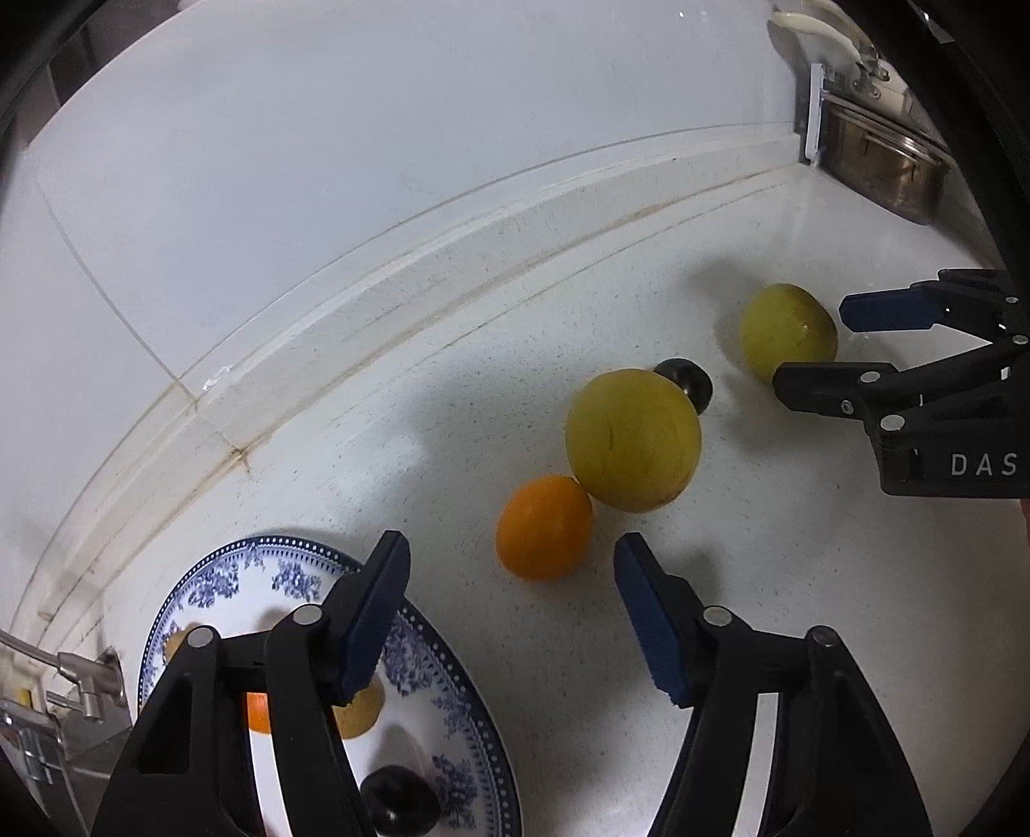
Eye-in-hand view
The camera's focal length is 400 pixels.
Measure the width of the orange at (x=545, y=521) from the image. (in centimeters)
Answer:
3.0
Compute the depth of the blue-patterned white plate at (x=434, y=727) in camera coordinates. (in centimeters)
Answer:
10.4
